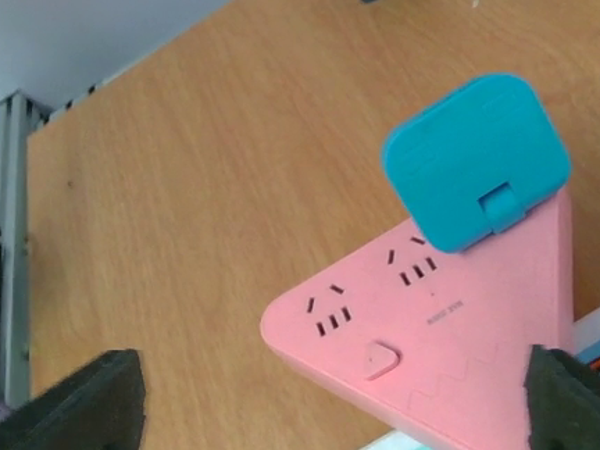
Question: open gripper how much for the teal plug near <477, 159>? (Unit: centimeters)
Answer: Roughly 6.4 centimeters.

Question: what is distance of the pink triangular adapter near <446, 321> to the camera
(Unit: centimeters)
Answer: Estimated at 20.9 centimeters.

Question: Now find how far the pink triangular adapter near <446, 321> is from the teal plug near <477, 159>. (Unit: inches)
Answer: ~2.5 inches

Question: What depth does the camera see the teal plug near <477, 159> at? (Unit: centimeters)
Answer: Roughly 20.9 centimeters from the viewpoint.

